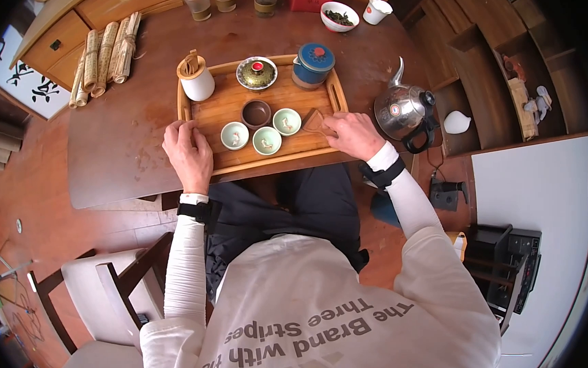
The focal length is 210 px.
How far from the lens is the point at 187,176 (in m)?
0.339

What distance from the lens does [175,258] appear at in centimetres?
29.1

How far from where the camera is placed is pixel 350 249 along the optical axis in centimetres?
52.4

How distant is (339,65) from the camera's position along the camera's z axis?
0.497 metres

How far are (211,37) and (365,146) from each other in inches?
19.39

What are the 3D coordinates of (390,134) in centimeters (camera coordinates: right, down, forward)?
(25.3, -12.9, 50.1)

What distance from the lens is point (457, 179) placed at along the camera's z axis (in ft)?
4.471

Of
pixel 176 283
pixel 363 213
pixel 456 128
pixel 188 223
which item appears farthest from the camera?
pixel 456 128

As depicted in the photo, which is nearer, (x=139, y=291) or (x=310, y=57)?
(x=310, y=57)

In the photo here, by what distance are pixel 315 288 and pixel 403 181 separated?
242 millimetres

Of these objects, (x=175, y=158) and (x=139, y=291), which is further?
(x=139, y=291)

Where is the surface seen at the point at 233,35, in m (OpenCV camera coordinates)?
(-0.160, -0.406, 0.450)

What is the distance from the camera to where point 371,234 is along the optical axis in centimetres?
118.8

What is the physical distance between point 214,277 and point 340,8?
0.874 metres

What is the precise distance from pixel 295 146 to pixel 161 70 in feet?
1.356

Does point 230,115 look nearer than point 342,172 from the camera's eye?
Yes

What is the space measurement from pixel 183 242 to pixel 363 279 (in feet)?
4.053

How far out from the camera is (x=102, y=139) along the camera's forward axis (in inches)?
15.14

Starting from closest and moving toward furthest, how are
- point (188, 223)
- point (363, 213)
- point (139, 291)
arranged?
point (188, 223)
point (139, 291)
point (363, 213)

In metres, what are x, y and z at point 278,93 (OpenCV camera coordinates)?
(-0.035, -0.207, 0.450)

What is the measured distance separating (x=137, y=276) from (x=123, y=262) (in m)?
0.076

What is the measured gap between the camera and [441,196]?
133.7cm

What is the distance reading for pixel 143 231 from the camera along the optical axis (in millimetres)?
986
